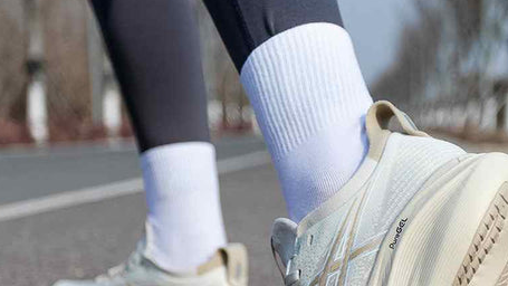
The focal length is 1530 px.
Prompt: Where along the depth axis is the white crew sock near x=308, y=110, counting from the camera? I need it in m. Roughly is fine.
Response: I'd estimate 1.04m.

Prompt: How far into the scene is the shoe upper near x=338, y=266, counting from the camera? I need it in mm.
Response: Looks like 994mm.

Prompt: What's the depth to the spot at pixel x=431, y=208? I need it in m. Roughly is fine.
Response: Looks like 0.96m.

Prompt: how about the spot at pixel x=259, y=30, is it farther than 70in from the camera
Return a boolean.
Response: false

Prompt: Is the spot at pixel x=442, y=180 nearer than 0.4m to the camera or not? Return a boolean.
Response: false

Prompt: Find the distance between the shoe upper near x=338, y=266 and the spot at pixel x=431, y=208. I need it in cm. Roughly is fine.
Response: 8cm

